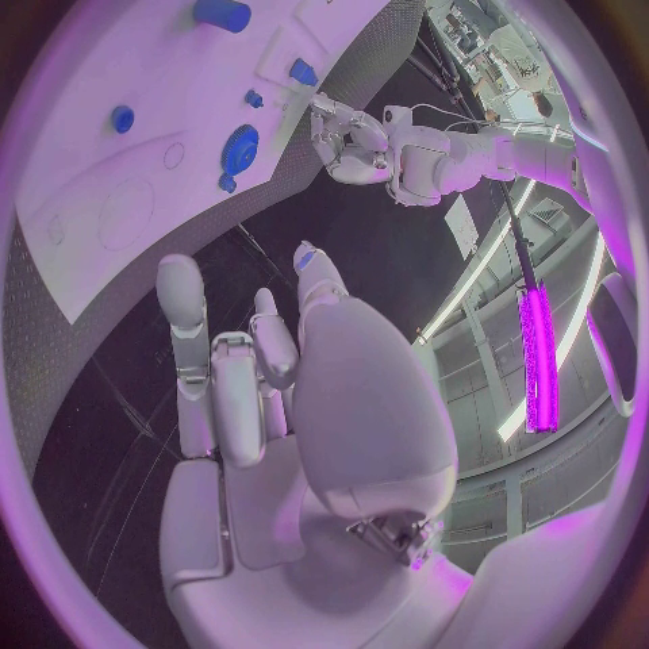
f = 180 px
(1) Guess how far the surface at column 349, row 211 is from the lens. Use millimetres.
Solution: 885 millimetres or so.
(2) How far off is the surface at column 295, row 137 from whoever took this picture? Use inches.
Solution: That's 12.0 inches.
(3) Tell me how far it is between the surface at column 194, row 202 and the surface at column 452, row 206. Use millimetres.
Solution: Close to 1264 millimetres.
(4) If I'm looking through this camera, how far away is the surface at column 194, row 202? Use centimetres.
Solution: It's about 18.9 centimetres away.
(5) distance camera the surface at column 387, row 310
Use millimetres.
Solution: The surface at column 387, row 310 sits about 1064 millimetres away.
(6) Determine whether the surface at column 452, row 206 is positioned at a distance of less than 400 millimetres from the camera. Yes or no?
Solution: no
